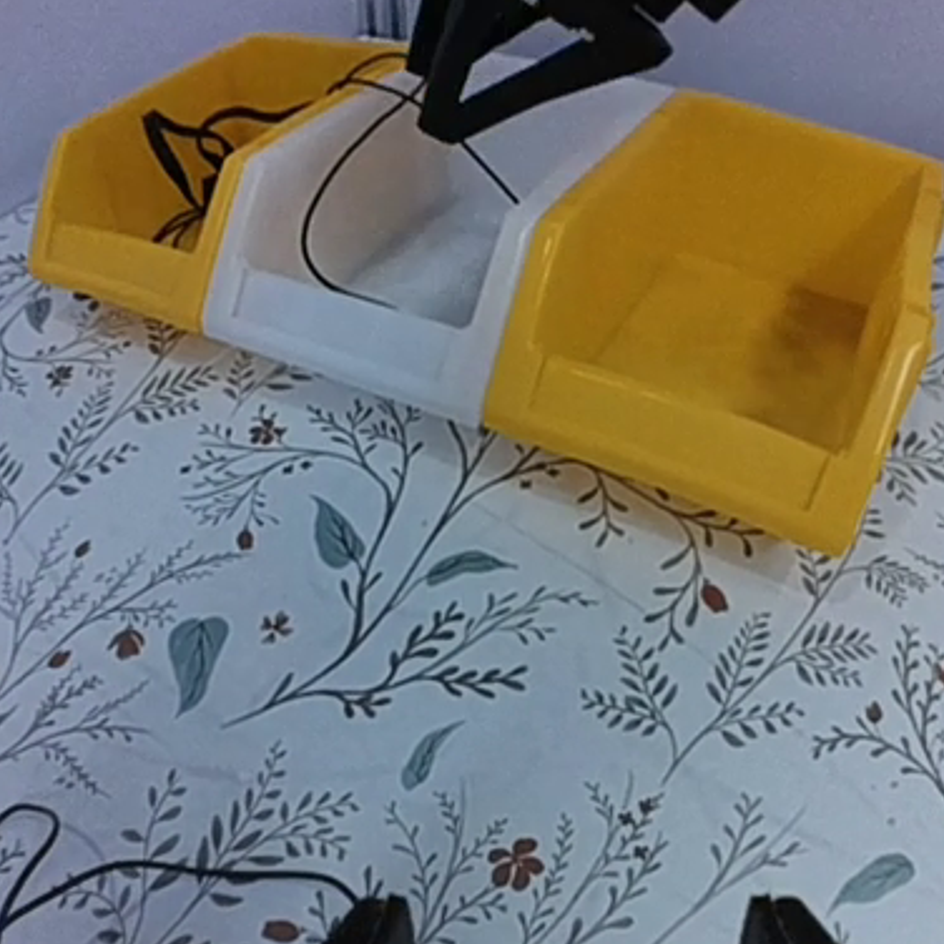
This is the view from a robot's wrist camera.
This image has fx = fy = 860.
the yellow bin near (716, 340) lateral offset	56 millimeters to the right
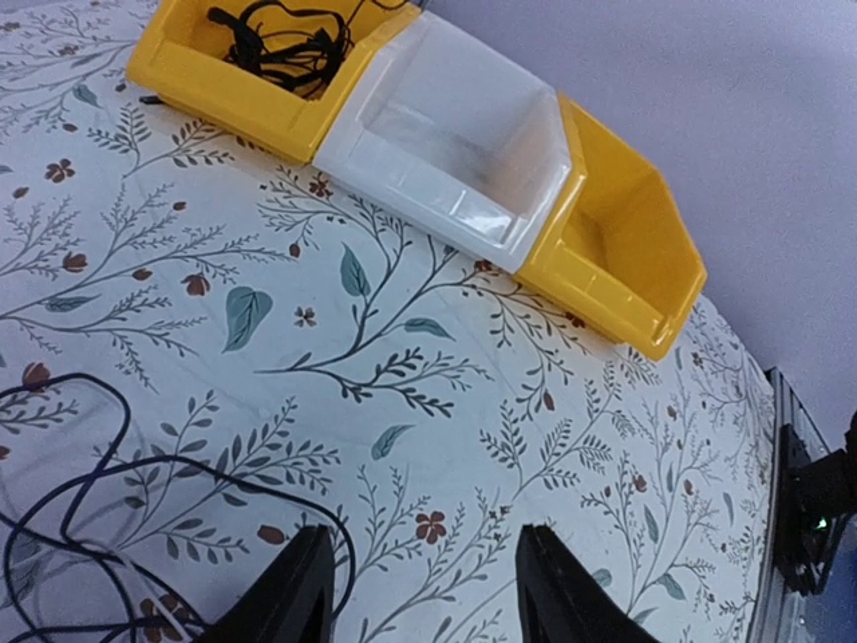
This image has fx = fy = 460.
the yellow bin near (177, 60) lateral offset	129 millimeters to the left
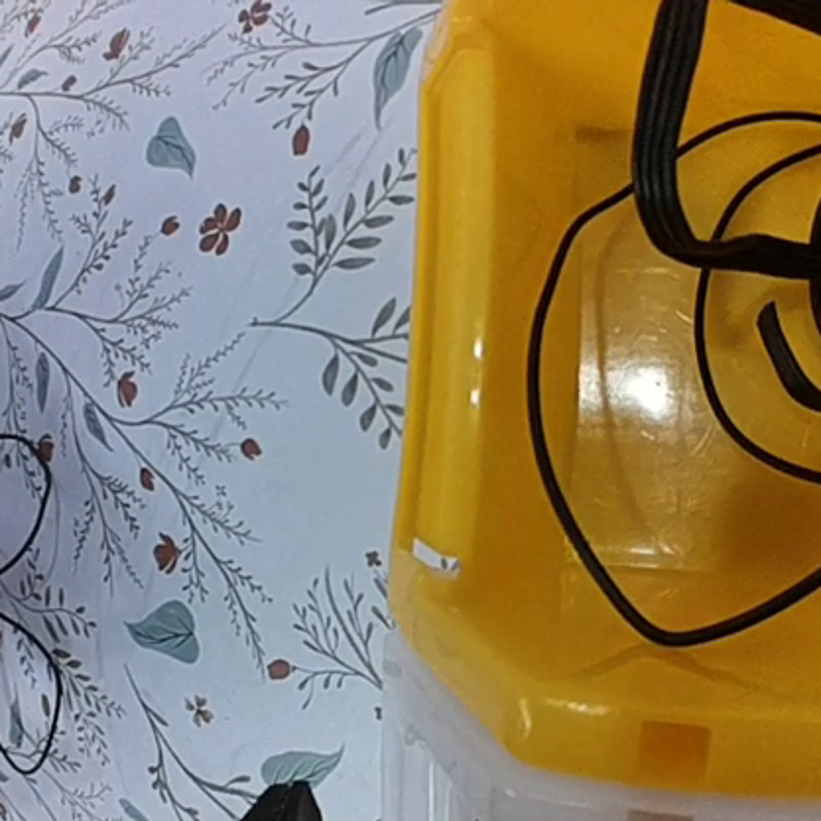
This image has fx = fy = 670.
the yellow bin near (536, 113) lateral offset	18 millimeters to the right
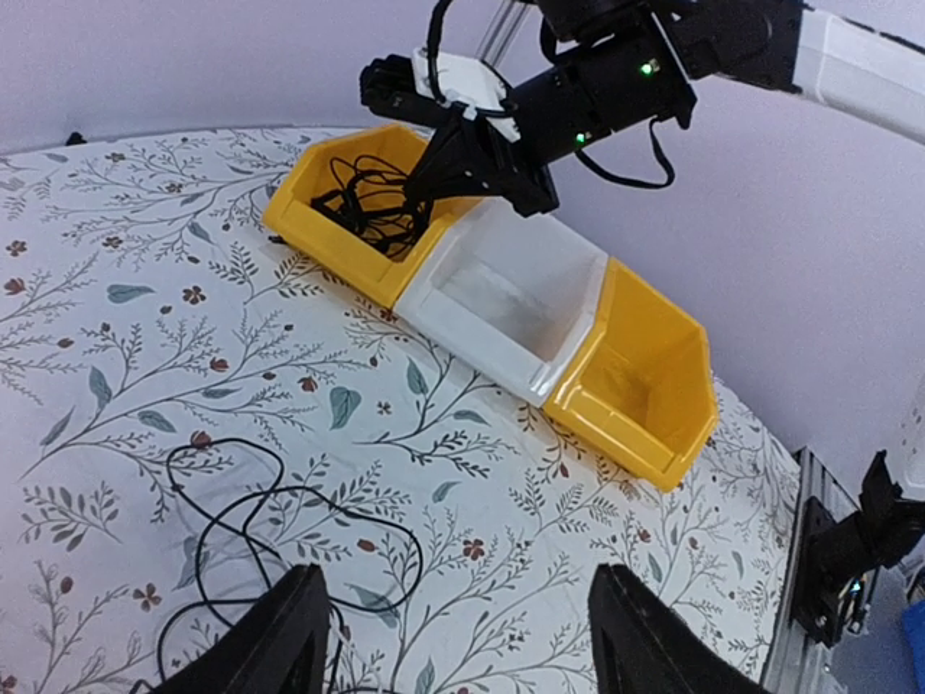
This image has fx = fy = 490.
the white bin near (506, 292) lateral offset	44 millimeters to the right
